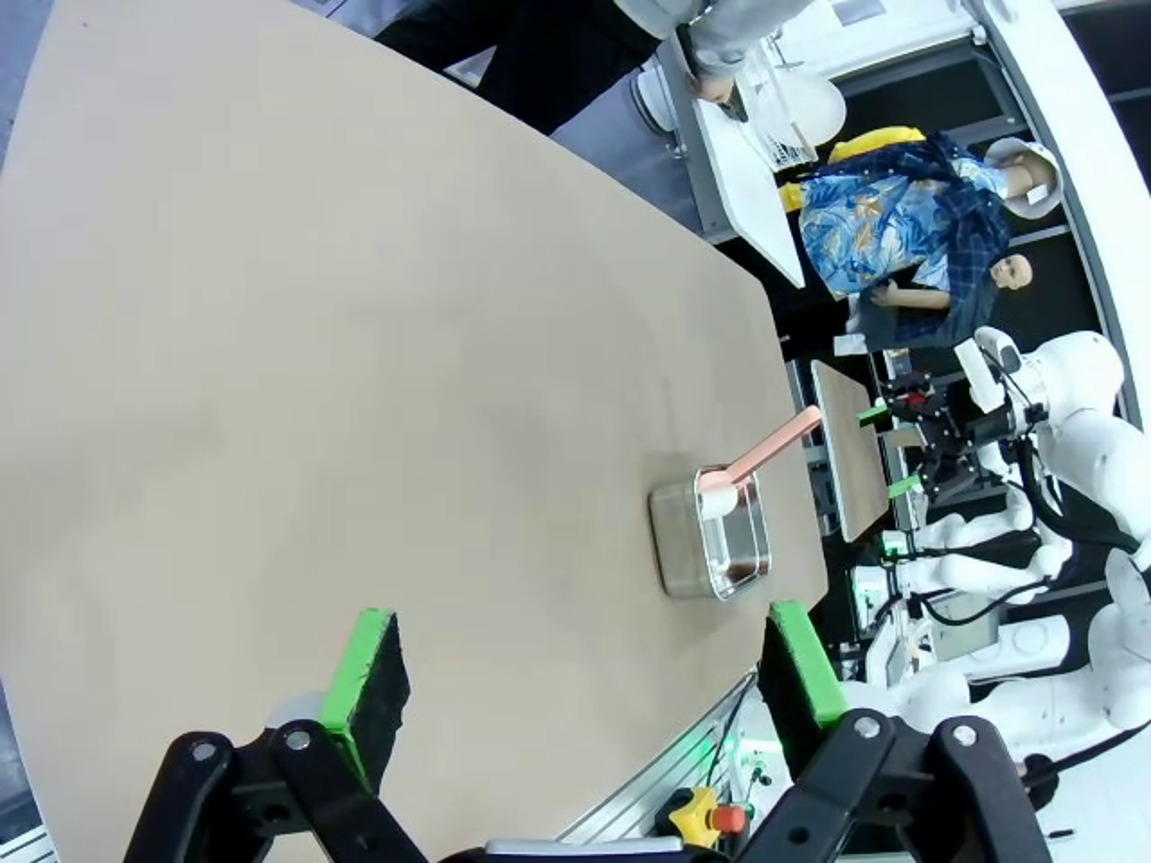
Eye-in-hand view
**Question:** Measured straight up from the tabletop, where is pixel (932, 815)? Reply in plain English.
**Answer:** It's 0.273 m up.

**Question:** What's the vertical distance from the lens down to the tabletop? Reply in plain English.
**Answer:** The camera is at 0.284 m.

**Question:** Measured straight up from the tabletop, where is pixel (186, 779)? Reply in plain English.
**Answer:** Its height is 0.172 m.

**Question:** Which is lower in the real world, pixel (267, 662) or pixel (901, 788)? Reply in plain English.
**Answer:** It's pixel (267, 662).

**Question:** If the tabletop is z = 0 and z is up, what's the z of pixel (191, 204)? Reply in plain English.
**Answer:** Its height is 0.000 m.

